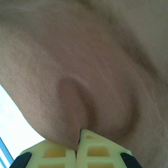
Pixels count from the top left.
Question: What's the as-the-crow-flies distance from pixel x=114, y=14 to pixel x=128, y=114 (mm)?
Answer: Around 110 mm.

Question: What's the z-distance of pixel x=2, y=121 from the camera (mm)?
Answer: Around 223 mm.

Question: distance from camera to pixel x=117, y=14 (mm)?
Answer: Around 154 mm.

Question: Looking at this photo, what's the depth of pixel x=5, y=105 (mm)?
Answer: Around 217 mm.

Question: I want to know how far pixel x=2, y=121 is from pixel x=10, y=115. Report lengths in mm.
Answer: Around 21 mm.

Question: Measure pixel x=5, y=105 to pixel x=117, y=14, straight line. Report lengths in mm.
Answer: Around 209 mm.

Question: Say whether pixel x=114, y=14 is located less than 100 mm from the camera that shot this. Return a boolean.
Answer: False

